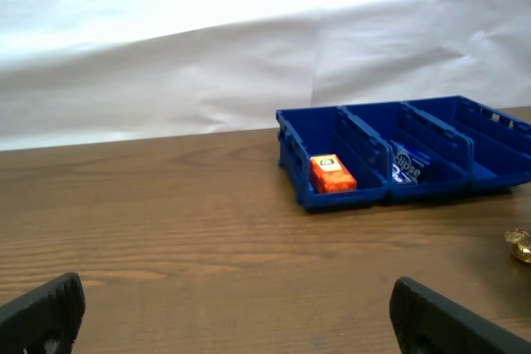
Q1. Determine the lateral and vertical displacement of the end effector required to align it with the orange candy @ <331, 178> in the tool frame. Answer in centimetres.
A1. 10.4 cm to the right / 9.8 cm down

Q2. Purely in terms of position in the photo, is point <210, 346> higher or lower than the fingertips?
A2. lower

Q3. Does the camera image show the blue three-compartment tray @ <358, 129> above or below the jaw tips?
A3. above

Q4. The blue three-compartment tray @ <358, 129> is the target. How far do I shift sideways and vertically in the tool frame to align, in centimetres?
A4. 14.4 cm to the right / 5.4 cm down

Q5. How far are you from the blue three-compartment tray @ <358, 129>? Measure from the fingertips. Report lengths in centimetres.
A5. 37.1 cm

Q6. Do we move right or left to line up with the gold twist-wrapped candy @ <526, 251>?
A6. right

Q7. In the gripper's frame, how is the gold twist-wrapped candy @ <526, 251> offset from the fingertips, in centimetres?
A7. 27.9 cm to the right / 12.9 cm down / 19.3 cm forward

